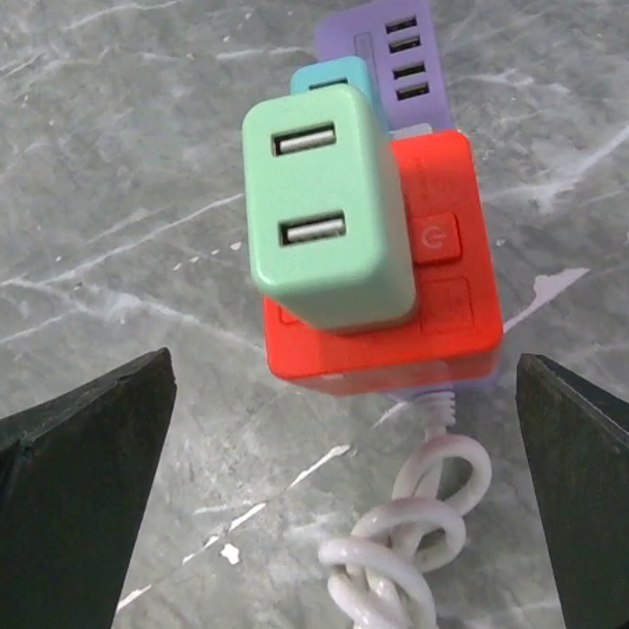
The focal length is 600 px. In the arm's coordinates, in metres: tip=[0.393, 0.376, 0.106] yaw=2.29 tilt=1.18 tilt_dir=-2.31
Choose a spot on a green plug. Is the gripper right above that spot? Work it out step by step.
Green plug: at (322, 189)
Where the gripper would land: (345, 369)
Offset right in the picture ~ 0.010 m, after correcting for the viewing angle (in raw pixels, the point is left of the landing spot)
Offset up in the picture ~ 0.025 m
Picture right, in the arm's axes = (cos(yaw), sin(yaw)) = (cos(2.29), sin(2.29)) = (-0.659, 0.752)
Picture up, in the arm's axes = (-sin(yaw), cos(yaw)) = (-0.752, -0.659)
Move = offset right * picture right + offset up * picture up = 0.010 * (-0.659, 0.752) + 0.025 * (-0.752, -0.659) = (-0.025, -0.009) m
New position = tip + move = (0.393, 0.376) + (-0.025, -0.009) = (0.368, 0.367) m
Distance to move = sqrt((-0.025)**2 + (-0.009)**2) = 0.027 m
Lined up (within 0.02 m)? 0.027 >= 0.02, so no
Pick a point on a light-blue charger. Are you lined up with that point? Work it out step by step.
Light-blue charger: at (342, 71)
Where the gripper would land: (345, 369)
Offset right in the picture ~ -0.006 m
Offset up in the picture ~ 0.095 m
Picture right, in the arm's axes = (cos(yaw), sin(yaw)) = (cos(2.29), sin(2.29)) = (-0.659, 0.752)
Picture up, in the arm's axes = (-sin(yaw), cos(yaw)) = (-0.752, -0.659)
Move = offset right * picture right + offset up * picture up = -0.006 * (-0.659, 0.752) + 0.095 * (-0.752, -0.659) = (-0.067, -0.067) m
New position = tip + move = (0.393, 0.376) + (-0.067, -0.067) = (0.326, 0.309) m
Distance to move = sqrt((-0.067)**2 + (-0.067)**2) = 0.095 m
Lined up (within 0.02 m)? 0.095 >= 0.02, so no
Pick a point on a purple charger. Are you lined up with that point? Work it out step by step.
Purple charger: at (380, 32)
Where the gripper would land: (345, 369)
Offset right in the picture ~ -0.004 m
Offset up in the picture ~ 0.146 m
Picture right, in the arm's axes = (cos(yaw), sin(yaw)) = (cos(2.29), sin(2.29)) = (-0.659, 0.752)
Picture up, in the arm's axes = (-sin(yaw), cos(yaw)) = (-0.752, -0.659)
Move = offset right * picture right + offset up * picture up = -0.004 * (-0.659, 0.752) + 0.146 * (-0.752, -0.659) = (-0.107, -0.099) m
New position = tip + move = (0.393, 0.376) + (-0.107, -0.099) = (0.286, 0.277) m
Distance to move = sqrt((-0.107)**2 + (-0.099)**2) = 0.146 m
Lined up (within 0.02 m)? 0.146 >= 0.02, so no
